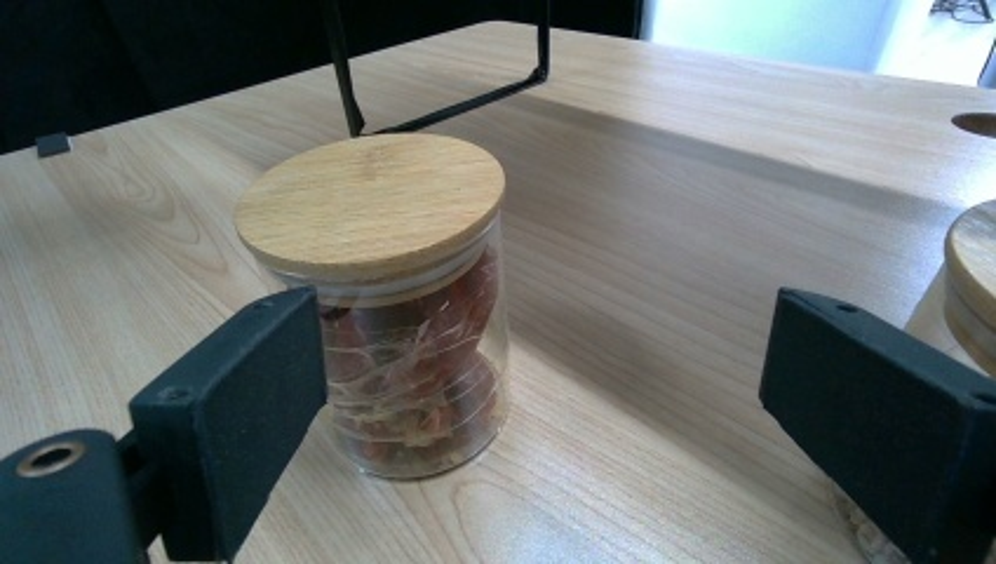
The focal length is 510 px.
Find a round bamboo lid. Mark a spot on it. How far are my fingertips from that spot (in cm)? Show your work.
Where the fingertips would meet: at (537, 320), depth ≈ 11.2 cm
Round bamboo lid: at (372, 205), depth ≈ 12.2 cm
Ahead = object depth - fingertip depth = 12.2 - 11.2 = 1.0 cm
Right of the fingertips ≈ -3.9 cm
Down from the fingertips ≈ -2.7 cm
Straight-line distance = sqrt(ahead^2 + right^2 + down^2) = sqrt(1.0^2 + (-3.9)^2 + (-2.7)^2) = 4.8 cm
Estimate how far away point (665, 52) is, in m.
0.518
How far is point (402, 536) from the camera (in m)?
0.144
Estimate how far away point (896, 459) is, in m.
0.070
